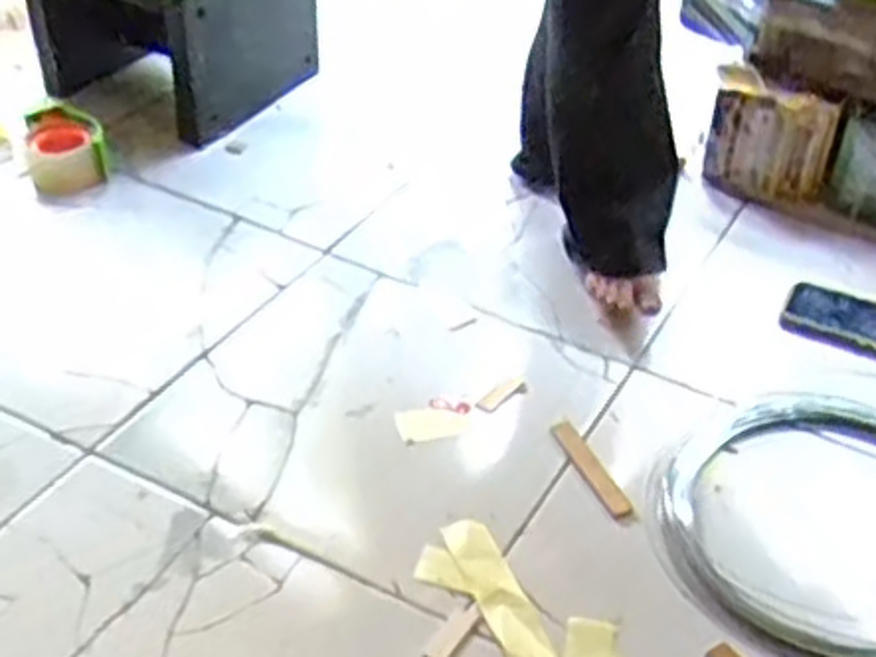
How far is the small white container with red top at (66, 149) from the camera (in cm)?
138.7
